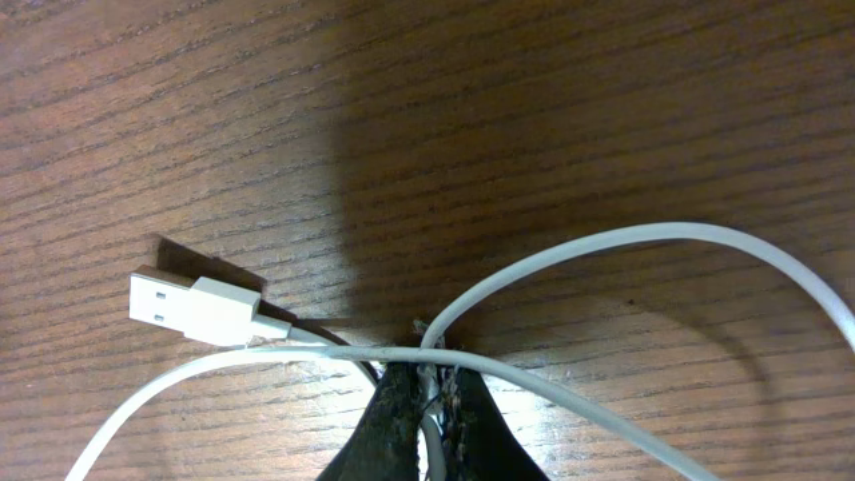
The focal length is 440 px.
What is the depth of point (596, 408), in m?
0.092
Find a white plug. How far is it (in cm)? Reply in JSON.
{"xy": [206, 307], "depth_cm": 9.5}
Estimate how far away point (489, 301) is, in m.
0.091
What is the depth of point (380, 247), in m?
0.090
